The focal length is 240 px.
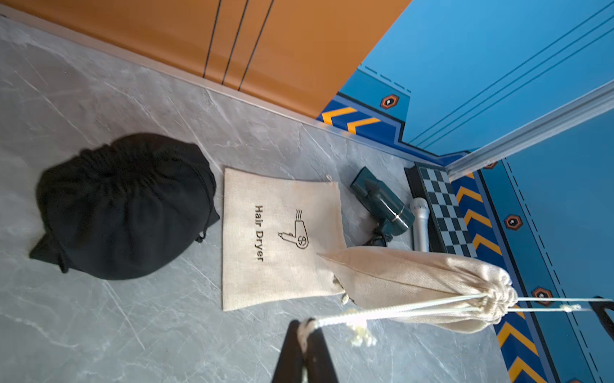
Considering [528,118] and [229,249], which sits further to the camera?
[528,118]

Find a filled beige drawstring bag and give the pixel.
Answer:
(416, 282)

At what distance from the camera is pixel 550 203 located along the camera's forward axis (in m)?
0.674

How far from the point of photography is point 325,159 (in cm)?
57.0

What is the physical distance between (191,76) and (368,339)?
58.1cm

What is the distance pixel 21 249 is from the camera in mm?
266

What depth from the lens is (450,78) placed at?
0.553 meters

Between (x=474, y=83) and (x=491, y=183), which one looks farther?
(x=491, y=183)

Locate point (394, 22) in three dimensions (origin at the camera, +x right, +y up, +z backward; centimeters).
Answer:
(15.4, 27.9, -43.4)

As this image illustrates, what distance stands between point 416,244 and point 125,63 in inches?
27.14

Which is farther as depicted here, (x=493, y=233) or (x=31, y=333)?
(x=493, y=233)

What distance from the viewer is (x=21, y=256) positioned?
0.264 meters

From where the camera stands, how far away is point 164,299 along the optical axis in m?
0.316

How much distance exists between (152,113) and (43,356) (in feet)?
1.053

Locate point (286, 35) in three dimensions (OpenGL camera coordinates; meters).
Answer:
(-0.038, 0.262, -0.440)

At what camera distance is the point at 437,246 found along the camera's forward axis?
630 mm

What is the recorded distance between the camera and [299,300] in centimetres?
41.2

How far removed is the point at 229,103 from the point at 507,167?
846mm
